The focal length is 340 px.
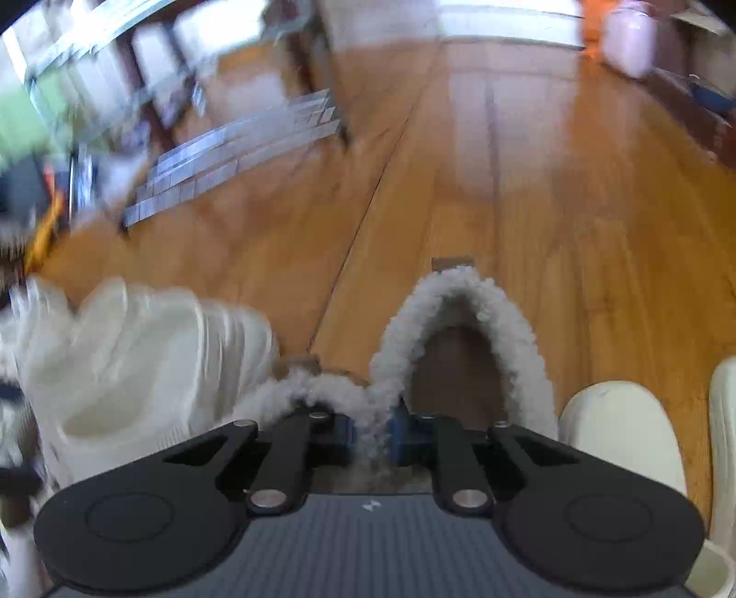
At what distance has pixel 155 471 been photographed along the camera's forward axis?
2.27 inches

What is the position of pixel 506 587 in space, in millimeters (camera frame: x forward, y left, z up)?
(34, -19, -37)

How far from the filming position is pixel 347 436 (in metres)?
0.09

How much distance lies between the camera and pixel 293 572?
0.129 ft

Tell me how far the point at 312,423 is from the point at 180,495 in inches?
1.72

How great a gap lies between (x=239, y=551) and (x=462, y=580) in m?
0.03

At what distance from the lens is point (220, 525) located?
0.156 feet

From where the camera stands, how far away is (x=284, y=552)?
1.71 inches

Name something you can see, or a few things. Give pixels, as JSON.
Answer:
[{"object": "floor", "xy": [598, 192]}, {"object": "brown slippers", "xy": [463, 318]}]

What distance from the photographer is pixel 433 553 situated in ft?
0.14

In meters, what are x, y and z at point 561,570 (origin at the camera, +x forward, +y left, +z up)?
(0.034, -0.028, -0.037)

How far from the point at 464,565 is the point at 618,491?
37 millimetres

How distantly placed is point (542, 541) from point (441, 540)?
0.055ft

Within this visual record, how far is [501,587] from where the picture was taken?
0.112 ft

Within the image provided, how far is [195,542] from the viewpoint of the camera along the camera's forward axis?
4.2 centimetres
